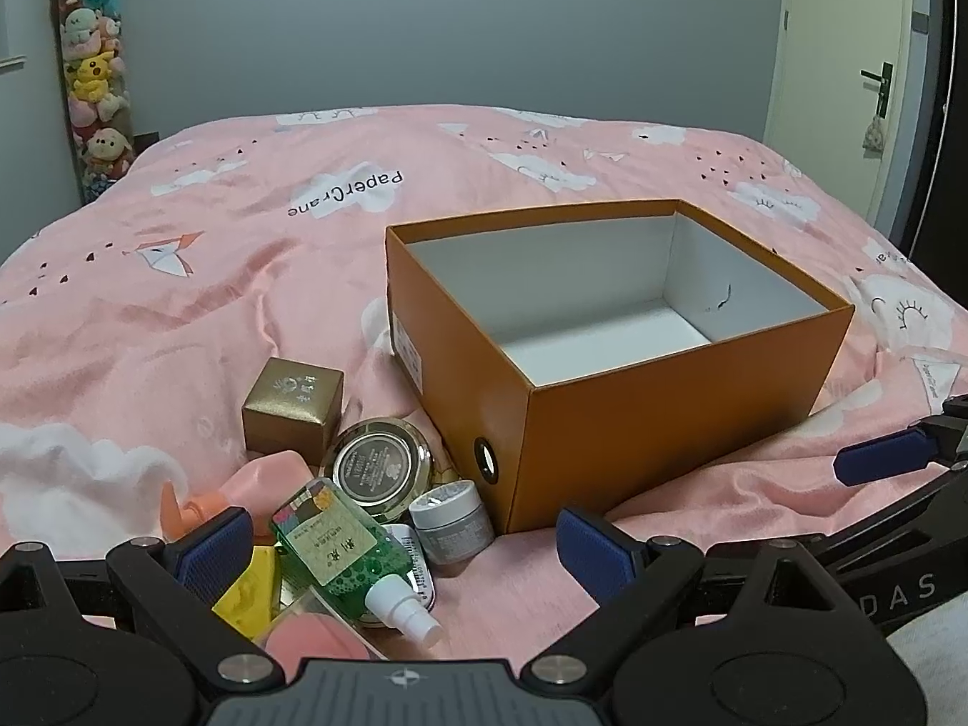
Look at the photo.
[request] How wide is the small grey jar at pixel column 452, row 522, so I know how far to open the claw? Answer in a sentence.
[reply] The small grey jar at pixel column 452, row 522 is approximately 4.0 cm in width.
[request] How do the pink bottle at pixel column 252, row 481 and the green spray bottle at pixel column 341, row 549 compare, which is closer to the camera? Answer in a sentence.
[reply] In the comparison between the pink bottle at pixel column 252, row 481 and the green spray bottle at pixel column 341, row 549, the closer to the camera is the green spray bottle.
[request] Which is the far one, the orange box at pixel column 652, row 410 or the bed at pixel column 188, row 310? Answer in a sentence.
[reply] Of the two, the orange box at pixel column 652, row 410 and the bed at pixel column 188, row 310, the farther is the bed.
[request] Which one is more in the foreground, the gold cube box at pixel column 293, row 404 or the small grey jar at pixel column 452, row 522? Answer in a sentence.
[reply] Of the gold cube box at pixel column 293, row 404 and the small grey jar at pixel column 452, row 522, nearest the camera position is the small grey jar.
[request] Tell me the distance from the viewpoint to the round tin at pixel column 377, row 461. Answer in a sentence.
[reply] The camera's distance to the round tin at pixel column 377, row 461 comes out to 32.8 cm.
